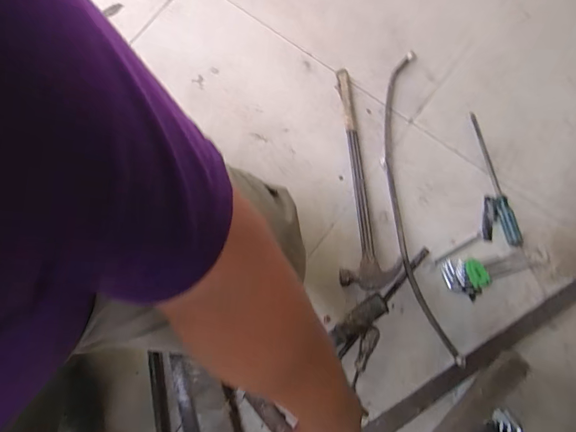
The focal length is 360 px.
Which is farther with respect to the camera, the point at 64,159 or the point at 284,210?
the point at 284,210

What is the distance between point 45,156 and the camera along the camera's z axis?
0.482ft

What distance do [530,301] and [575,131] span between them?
1.150 ft

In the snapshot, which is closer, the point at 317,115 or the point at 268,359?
the point at 268,359

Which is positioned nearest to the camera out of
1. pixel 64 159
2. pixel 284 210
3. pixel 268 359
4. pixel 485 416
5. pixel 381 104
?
pixel 64 159

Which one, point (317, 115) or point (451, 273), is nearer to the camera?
point (451, 273)

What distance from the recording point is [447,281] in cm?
67.2

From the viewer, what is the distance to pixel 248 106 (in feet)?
2.501

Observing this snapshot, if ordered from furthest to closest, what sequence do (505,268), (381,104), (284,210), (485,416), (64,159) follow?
(381,104) > (505,268) > (485,416) > (284,210) > (64,159)

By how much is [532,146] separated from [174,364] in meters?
0.807

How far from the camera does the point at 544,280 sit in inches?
26.41

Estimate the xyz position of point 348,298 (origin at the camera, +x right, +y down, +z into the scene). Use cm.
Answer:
(11.1, 15.1, 66.5)

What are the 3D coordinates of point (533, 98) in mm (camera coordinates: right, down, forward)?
(498, -239, 732)

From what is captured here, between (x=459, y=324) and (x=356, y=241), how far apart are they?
0.772 ft

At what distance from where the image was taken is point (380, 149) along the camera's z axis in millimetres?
727

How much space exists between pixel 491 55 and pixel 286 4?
45.4cm

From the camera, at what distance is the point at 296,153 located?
745 mm

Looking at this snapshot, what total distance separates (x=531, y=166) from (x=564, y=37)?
0.296 metres

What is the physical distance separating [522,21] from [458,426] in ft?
2.674

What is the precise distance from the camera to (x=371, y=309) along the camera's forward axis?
651 millimetres

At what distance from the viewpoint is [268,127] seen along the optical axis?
75.5cm

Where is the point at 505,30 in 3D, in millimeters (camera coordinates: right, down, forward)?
(462, -393, 767)

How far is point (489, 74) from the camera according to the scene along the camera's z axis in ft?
2.455
